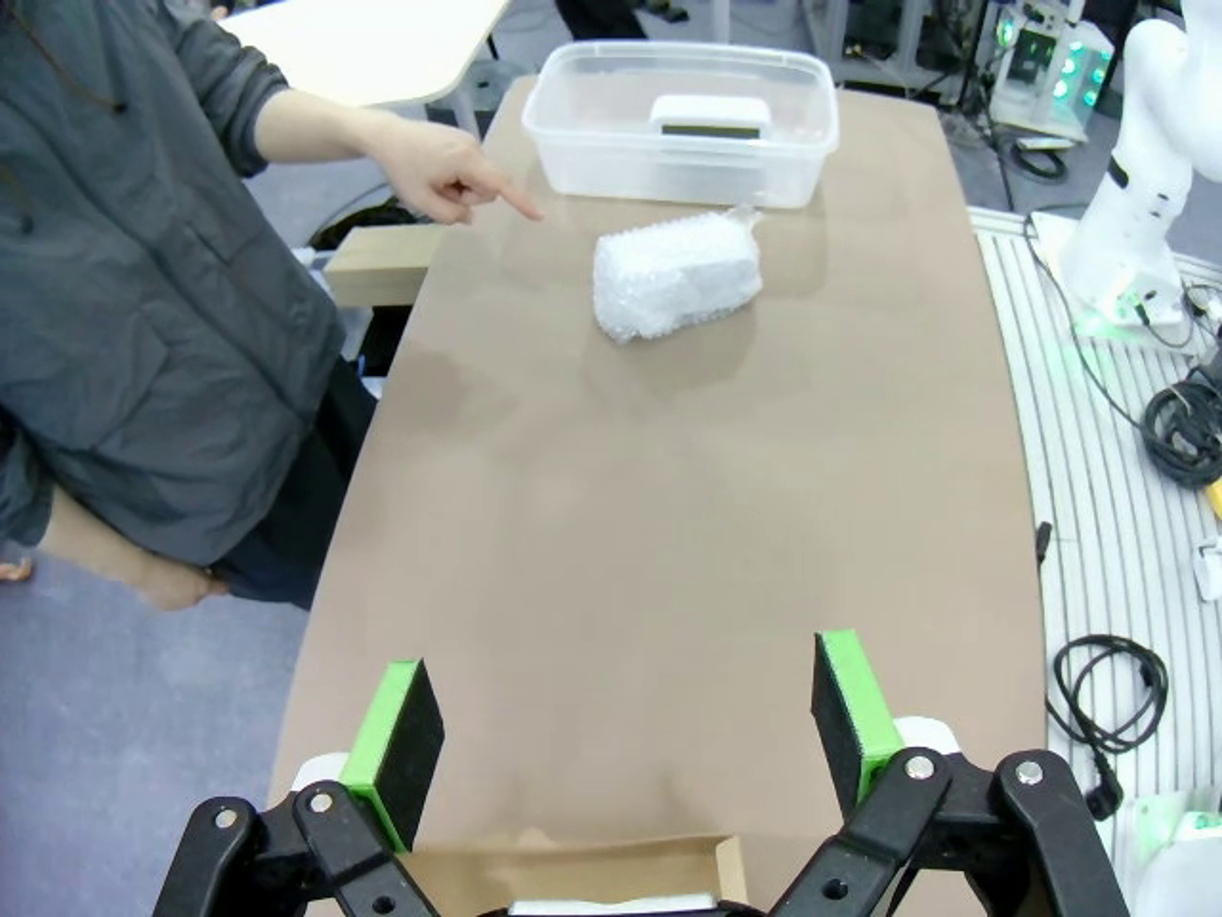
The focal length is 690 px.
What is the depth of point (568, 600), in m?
0.53
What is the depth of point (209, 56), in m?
0.50
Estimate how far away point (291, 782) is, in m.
0.47
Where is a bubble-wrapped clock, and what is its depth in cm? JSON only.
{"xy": [673, 281], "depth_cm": 57.8}
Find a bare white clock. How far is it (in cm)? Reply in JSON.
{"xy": [707, 115], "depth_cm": 69.5}
